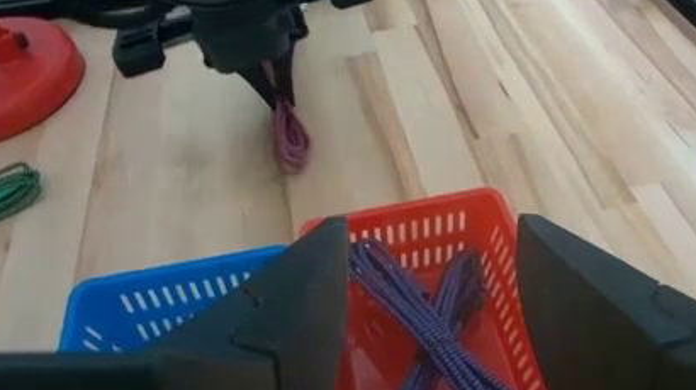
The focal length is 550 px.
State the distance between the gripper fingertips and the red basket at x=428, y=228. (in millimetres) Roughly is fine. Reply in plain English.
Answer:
It measures 208 mm.
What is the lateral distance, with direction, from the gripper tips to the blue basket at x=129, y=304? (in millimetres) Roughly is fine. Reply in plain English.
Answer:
Around 143 mm to the left.
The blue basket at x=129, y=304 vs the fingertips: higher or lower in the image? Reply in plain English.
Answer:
In the image, the blue basket at x=129, y=304 appears lower than the fingertips.
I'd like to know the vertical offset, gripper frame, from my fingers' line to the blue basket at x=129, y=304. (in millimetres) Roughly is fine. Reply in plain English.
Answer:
Jog 123 mm down.
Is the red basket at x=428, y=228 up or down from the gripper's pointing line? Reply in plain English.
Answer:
It's down in the gripper's frame.
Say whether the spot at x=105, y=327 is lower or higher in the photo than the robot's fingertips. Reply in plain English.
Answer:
In the photo, the spot at x=105, y=327 appears lower than the robot's fingertips.
